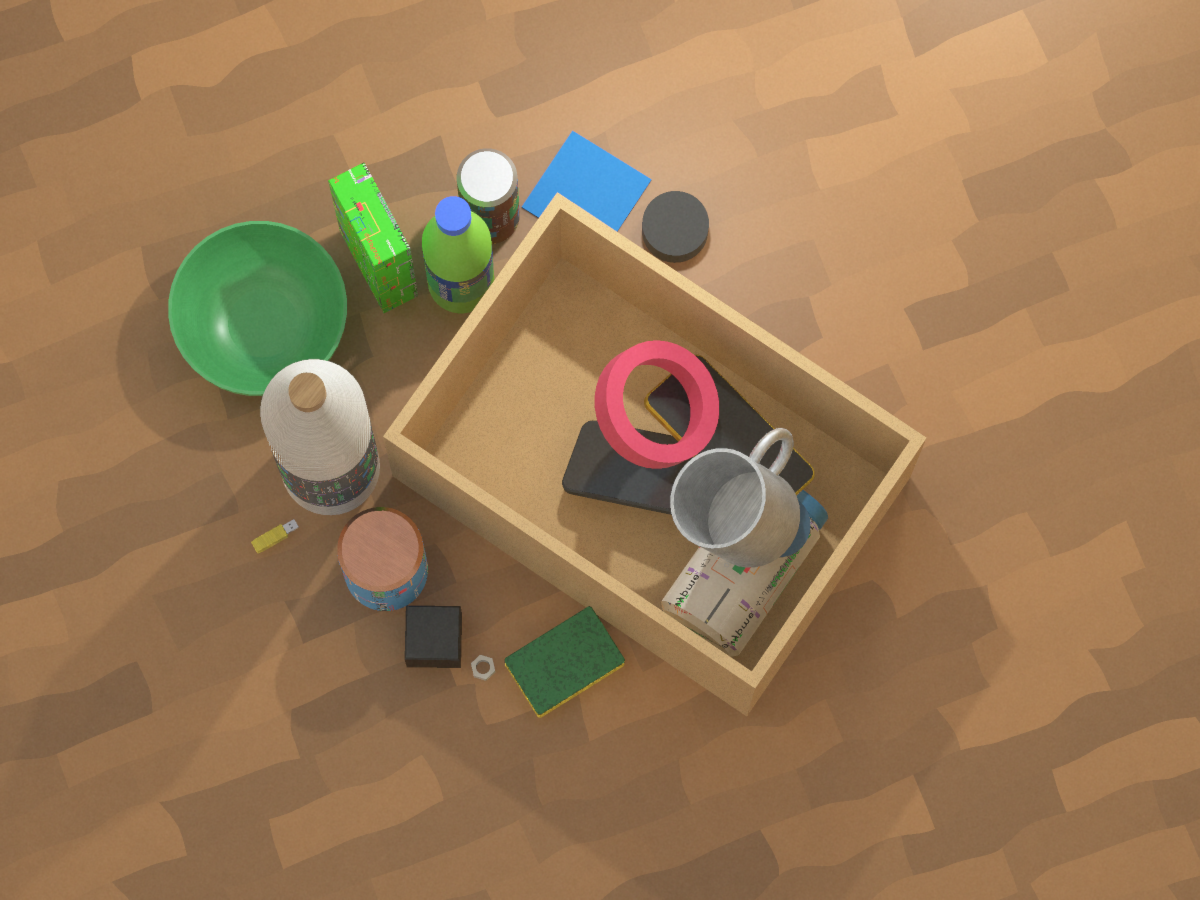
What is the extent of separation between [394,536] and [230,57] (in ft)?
1.645

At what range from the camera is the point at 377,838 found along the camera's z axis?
11.342 ft

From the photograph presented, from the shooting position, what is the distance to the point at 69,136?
11.762 ft

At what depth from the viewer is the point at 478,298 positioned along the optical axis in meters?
3.520

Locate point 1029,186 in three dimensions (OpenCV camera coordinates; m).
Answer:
(0.388, -0.238, 3.580)

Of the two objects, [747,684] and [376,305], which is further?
[376,305]

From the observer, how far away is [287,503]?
351.7cm

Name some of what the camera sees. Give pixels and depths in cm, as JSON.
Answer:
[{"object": "can", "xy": [491, 190], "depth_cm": 343.8}]

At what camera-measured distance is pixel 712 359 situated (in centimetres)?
354.3

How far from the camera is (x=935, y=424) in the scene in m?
3.535

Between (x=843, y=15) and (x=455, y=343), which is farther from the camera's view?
(x=843, y=15)

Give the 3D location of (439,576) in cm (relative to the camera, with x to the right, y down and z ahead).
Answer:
(-14.2, 11.2, 350.4)

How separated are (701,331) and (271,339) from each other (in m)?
0.388

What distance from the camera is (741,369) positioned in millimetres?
3512

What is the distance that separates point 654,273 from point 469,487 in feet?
0.806

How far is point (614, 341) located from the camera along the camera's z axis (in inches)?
139.59

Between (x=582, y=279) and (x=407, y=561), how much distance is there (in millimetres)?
332
